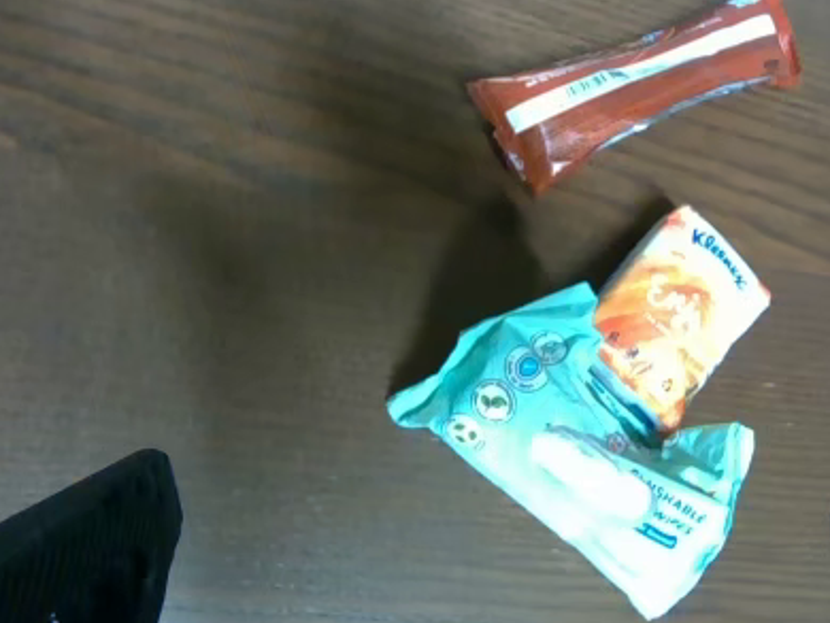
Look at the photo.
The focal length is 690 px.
The teal packet seen at [633, 500] is how far from the camera?
a) 8 inches
b) 5 inches
=> a
gripper to the teal packet seen at [633, 500]: go left or go right?
a) right
b) left
=> a
in gripper frame, up/down to the teal packet seen at [633, 500]?
a) up by 4 inches
b) down by 4 inches
=> b
